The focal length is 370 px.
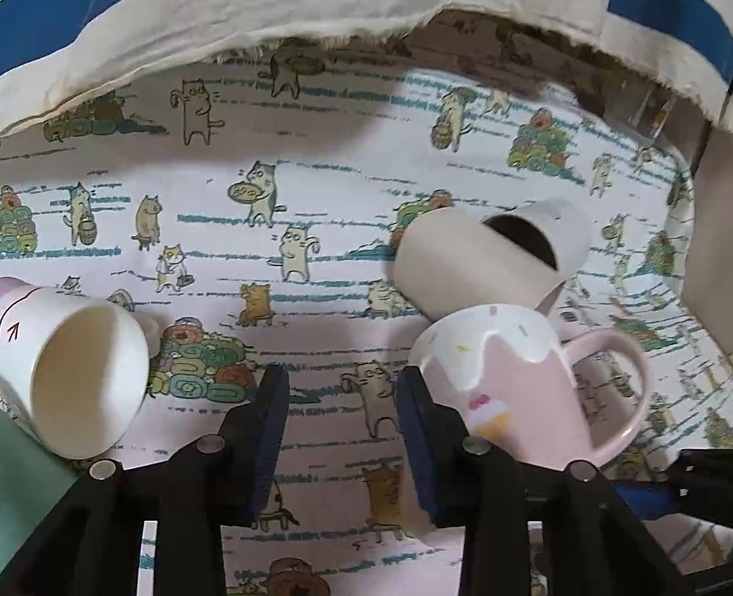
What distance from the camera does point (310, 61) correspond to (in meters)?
0.219

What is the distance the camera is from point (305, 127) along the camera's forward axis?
248 mm

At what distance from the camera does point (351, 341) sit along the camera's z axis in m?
0.238

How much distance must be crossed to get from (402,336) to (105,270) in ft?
0.769

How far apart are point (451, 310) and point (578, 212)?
17.7 centimetres

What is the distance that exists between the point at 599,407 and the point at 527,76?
0.349 m

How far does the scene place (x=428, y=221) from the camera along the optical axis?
0.794 feet

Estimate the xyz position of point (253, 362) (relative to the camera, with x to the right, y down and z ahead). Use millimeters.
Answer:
(-67, 39, 211)

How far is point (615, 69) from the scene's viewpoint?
11.37 inches

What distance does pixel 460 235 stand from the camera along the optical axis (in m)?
0.232

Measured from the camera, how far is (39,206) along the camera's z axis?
8.39 inches

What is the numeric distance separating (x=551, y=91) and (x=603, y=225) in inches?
6.53

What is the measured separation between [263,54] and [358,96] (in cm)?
7.7

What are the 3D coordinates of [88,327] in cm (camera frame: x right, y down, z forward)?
(-13.9, 1.7, 14.7)

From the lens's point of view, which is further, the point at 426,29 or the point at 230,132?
the point at 426,29

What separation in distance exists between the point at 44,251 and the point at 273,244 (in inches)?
8.36

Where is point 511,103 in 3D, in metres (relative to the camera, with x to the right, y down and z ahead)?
(0.127, -0.162, 0.265)

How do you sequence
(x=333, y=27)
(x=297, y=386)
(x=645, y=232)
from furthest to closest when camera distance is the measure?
(x=645, y=232), (x=297, y=386), (x=333, y=27)

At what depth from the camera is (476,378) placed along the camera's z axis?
0.438 ft

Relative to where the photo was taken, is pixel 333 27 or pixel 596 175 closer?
pixel 333 27

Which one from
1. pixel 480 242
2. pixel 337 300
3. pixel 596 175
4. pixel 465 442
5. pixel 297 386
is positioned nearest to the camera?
pixel 465 442

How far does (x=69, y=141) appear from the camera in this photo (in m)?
0.196

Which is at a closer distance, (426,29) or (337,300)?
(337,300)
